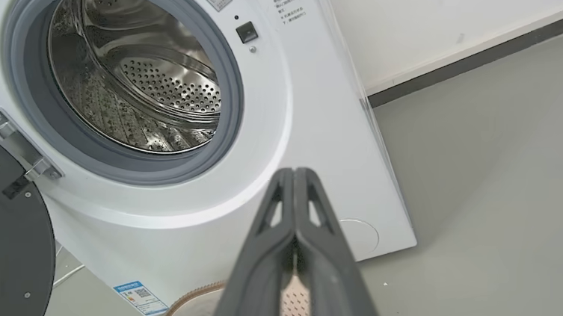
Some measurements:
depth reading for the spot at 386,101 - 45.2 inches
depth reading for the spot at 436,37 - 40.4 inches
depth reading for the spot at 318,33 - 17.7 inches
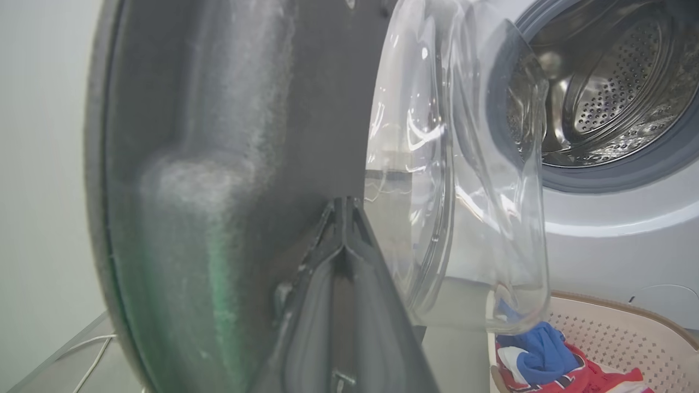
depth reading for the spot at 562,346 - 15.5 inches
depth reading for the spot at 609,183 - 17.3 inches
depth reading for the spot at 626,49 - 23.6 inches
